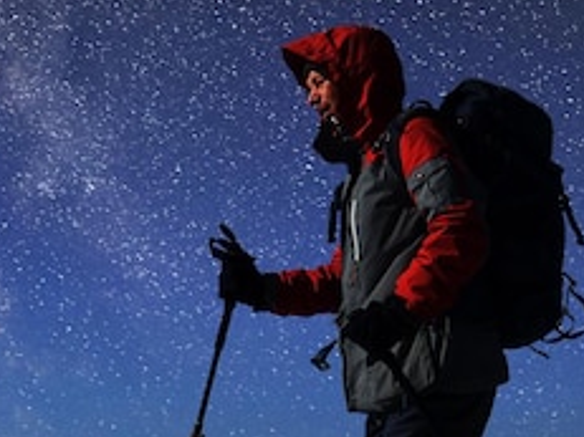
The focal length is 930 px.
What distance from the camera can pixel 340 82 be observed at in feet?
19.4

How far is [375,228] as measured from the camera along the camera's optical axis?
5551 mm

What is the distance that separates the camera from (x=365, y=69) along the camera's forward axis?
5.89m

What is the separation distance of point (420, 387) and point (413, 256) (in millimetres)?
716

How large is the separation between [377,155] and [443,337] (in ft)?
3.72

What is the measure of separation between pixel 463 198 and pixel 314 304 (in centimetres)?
192

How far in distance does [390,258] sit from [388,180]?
45 cm

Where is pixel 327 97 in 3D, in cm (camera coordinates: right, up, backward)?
(20, 76, -599)

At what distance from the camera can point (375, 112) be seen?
587 cm

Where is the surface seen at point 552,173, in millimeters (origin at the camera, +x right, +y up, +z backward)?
(1378, 245, -5443)

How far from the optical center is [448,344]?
509 centimetres

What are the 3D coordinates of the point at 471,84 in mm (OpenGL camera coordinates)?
(981, 754, -5571)

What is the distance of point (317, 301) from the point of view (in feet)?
21.8

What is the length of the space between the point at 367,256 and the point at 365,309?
2.44 feet

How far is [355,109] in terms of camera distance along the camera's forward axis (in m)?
5.91

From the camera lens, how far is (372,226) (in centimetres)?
557

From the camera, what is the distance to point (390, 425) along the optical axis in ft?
17.1

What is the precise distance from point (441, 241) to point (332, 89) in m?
1.47
